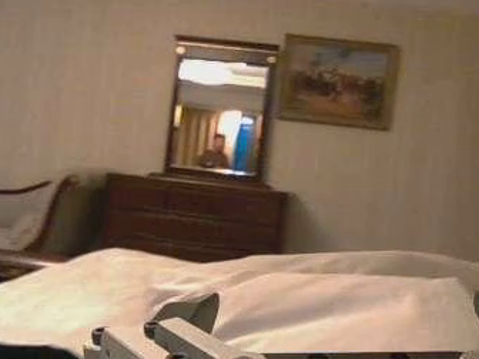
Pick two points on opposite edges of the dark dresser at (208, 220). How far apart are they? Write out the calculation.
Actual size ≈ 108.9 cm
Edge pixels: (105, 211), (282, 228)
Size in pixels = sqrt((282 - 105)^2 + (228 - 211)^2) = 178 px
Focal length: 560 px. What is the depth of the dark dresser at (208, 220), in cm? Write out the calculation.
Distance from the camera = focal length * actual size / size in pixels = 560 * 108.9 / 178 = 342.6 cm
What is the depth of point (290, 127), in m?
3.872
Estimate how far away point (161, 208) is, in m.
3.420
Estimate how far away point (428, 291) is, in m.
0.660
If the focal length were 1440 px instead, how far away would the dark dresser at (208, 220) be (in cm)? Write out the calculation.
Distance from the camera = focal length * actual size / size in pixels = 1440 * 108.9 / 178 = 881.0 cm
